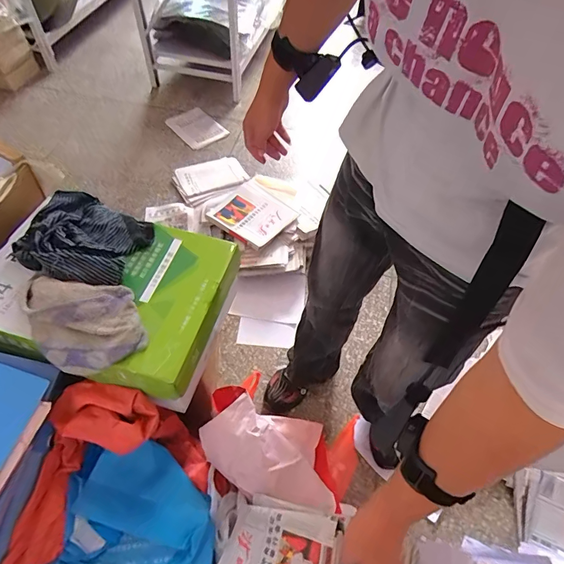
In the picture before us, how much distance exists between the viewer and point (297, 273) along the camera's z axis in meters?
1.36

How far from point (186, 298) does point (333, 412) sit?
2.085 ft

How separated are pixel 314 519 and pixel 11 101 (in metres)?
2.50

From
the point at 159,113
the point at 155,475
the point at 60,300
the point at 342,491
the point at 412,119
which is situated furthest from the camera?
the point at 159,113

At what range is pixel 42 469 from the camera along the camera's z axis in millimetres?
670

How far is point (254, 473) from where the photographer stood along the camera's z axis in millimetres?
759

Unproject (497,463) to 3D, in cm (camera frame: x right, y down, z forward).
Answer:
(18.4, 15.5, 33.6)

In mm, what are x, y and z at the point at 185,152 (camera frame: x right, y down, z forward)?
(-452, -610, 1857)

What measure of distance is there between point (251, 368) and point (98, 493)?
57.3 cm

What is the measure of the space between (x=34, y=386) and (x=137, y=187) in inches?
45.60

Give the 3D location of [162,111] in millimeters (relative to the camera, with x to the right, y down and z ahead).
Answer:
(-640, -917, 2117)

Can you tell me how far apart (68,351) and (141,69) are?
6.928 ft

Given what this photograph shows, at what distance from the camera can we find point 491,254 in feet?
1.46

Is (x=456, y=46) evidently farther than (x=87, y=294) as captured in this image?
No

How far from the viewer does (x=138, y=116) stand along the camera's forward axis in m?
2.10

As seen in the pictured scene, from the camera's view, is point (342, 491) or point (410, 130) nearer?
point (410, 130)

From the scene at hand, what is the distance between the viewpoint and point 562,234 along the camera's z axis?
381 mm

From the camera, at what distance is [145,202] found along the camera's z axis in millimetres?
1660

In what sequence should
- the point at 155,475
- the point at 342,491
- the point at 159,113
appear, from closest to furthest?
the point at 155,475 → the point at 342,491 → the point at 159,113

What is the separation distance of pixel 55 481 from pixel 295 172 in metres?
1.38

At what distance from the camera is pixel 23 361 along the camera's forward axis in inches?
25.41

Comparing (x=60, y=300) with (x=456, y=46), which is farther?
(x=60, y=300)

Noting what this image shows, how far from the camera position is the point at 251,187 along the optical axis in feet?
4.98
